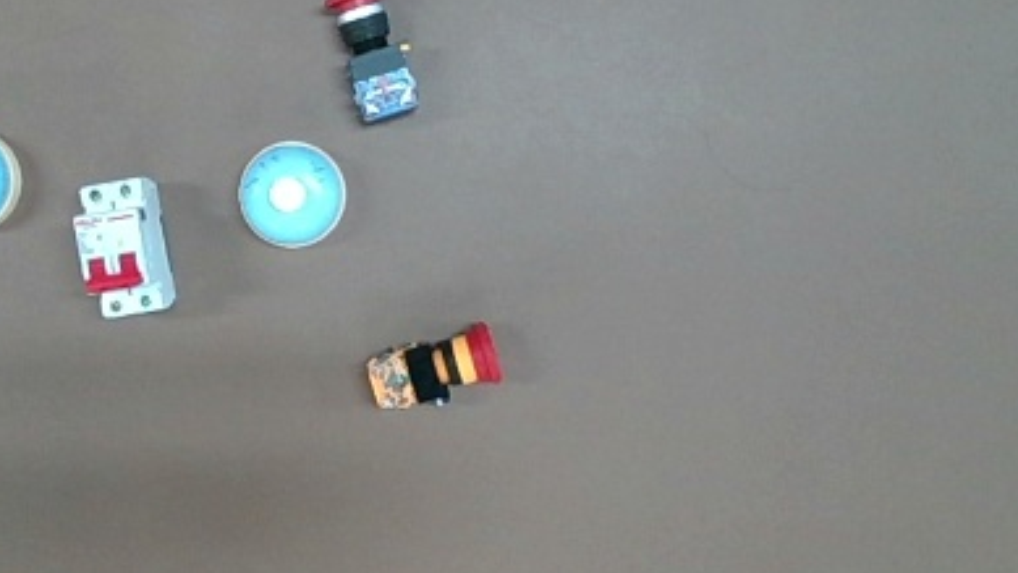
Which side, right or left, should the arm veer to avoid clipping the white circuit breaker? Right
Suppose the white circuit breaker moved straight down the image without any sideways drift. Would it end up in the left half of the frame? Yes
